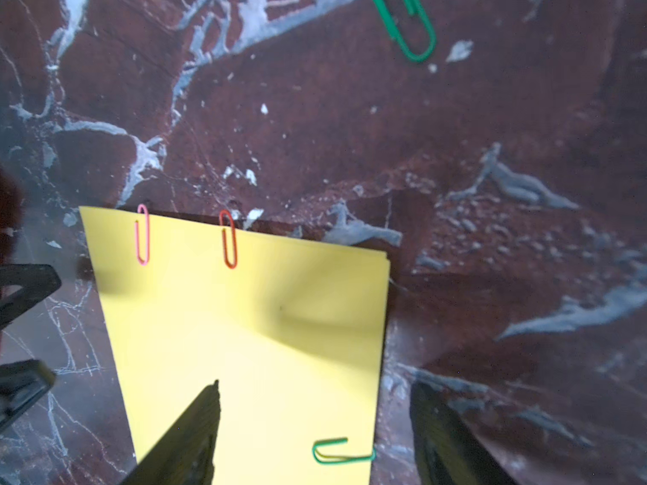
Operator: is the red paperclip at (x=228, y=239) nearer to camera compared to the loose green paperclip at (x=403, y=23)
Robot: No
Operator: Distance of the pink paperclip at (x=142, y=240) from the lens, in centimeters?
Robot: 13.0 centimeters
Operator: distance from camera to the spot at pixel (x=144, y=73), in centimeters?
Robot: 10.7 centimeters
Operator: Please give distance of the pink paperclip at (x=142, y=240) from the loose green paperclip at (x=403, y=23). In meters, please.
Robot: 0.130 meters
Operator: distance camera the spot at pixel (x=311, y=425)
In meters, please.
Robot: 0.119 meters
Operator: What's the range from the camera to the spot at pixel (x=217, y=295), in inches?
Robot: 4.7 inches
